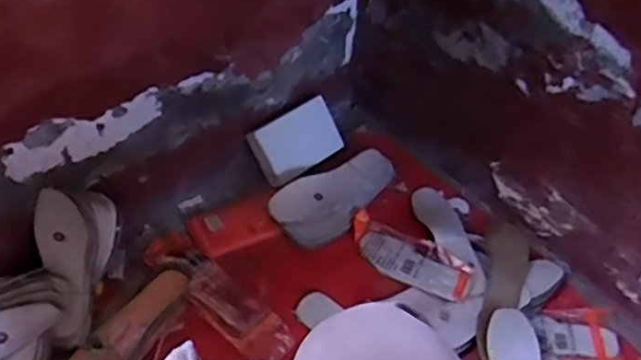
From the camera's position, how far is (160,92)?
959 mm

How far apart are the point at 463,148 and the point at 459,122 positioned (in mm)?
48

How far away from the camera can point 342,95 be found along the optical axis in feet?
4.188

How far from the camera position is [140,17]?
845 millimetres

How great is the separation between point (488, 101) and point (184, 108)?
467 millimetres

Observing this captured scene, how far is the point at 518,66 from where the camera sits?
0.982 metres

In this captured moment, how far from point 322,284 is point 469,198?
322mm

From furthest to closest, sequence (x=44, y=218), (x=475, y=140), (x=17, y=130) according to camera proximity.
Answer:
(x=475, y=140) → (x=44, y=218) → (x=17, y=130)

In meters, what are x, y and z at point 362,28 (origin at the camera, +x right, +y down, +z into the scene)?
(0.074, -0.266, 1.190)

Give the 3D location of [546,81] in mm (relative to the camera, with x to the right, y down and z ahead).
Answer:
(316, -138, 954)

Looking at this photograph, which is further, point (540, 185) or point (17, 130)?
point (540, 185)

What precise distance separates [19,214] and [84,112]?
0.163m

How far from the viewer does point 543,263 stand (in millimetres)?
1087

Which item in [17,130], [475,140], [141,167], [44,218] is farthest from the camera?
[475,140]

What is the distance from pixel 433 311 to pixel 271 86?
449mm

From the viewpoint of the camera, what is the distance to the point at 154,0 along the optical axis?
84.8 centimetres

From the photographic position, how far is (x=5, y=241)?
921mm

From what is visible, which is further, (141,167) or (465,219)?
(465,219)

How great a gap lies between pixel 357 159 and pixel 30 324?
57.0 centimetres

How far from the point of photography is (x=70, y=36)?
794 millimetres

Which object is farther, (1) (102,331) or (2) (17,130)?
(1) (102,331)

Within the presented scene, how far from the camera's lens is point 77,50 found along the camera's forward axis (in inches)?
31.96

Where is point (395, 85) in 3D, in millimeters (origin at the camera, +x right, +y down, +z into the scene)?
(131, -166, 1193)
